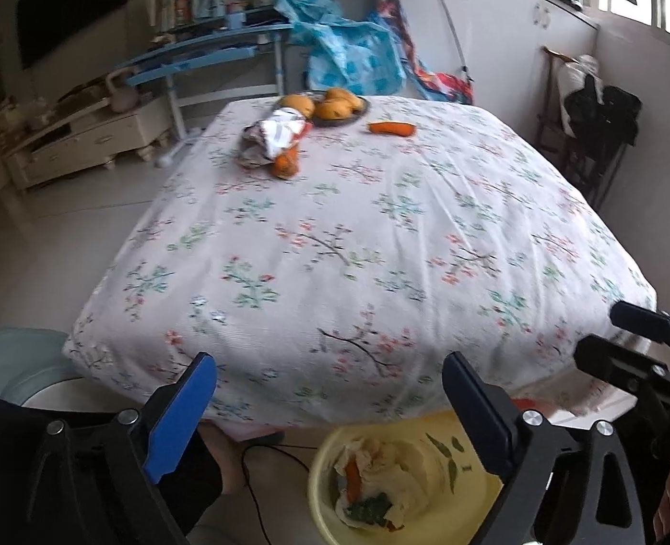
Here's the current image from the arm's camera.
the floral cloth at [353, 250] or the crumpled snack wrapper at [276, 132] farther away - The crumpled snack wrapper
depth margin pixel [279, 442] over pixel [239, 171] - 18 cm
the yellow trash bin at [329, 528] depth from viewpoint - 21 cm
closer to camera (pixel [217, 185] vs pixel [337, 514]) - Pixel [217, 185]
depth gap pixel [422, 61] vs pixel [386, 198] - 75 cm
